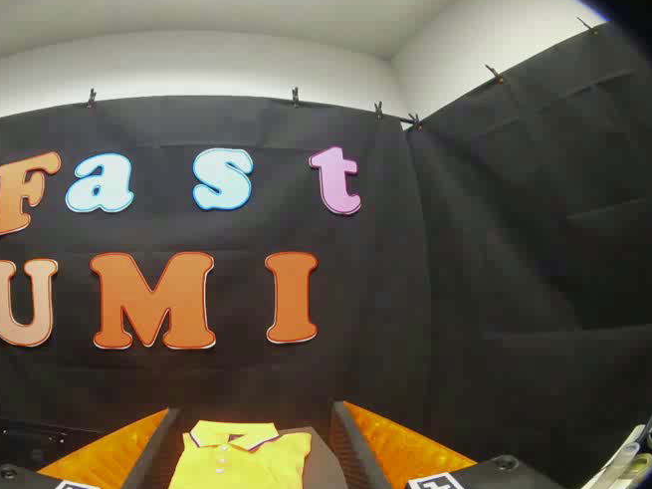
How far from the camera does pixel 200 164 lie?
1060mm

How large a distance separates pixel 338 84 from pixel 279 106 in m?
1.476

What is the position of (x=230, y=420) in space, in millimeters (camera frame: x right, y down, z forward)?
(-275, 628, 844)

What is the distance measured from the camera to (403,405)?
110.4cm

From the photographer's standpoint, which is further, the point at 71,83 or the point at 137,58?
the point at 137,58

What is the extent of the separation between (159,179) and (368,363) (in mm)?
1036

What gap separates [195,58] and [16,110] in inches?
54.02

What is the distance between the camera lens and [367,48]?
2761mm

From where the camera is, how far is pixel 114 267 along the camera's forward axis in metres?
0.823

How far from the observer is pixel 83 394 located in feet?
2.218

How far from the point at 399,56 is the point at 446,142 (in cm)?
215.2

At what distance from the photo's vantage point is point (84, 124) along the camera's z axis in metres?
0.946

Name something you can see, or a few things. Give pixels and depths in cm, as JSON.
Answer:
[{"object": "folded yellow polo shirt", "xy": [236, 482], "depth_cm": 33.7}]

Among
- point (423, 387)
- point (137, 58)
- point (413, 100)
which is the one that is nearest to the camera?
point (423, 387)

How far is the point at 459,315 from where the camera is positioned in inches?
45.67

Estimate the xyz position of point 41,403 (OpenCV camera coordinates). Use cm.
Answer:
(-87.0, 56.1, 60.6)

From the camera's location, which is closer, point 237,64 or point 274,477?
point 274,477

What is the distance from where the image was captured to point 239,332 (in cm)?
92.8
